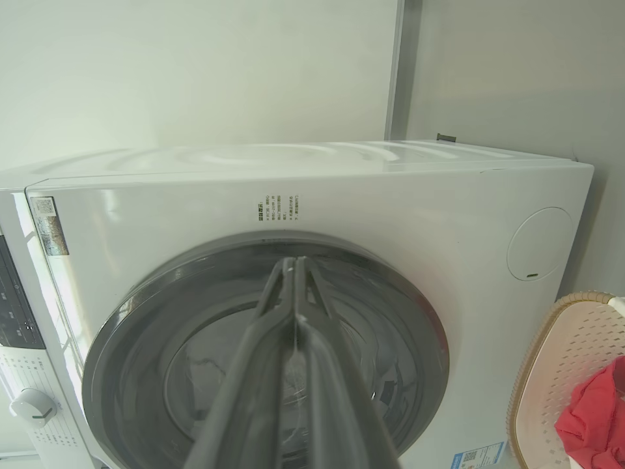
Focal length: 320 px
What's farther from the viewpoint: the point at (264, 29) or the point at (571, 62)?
The point at (264, 29)
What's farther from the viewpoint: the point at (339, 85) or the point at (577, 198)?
The point at (339, 85)
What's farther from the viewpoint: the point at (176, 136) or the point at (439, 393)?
The point at (176, 136)
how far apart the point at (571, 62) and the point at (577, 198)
Roughly 22.0 centimeters
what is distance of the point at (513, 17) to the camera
Roughly 60.9 centimeters
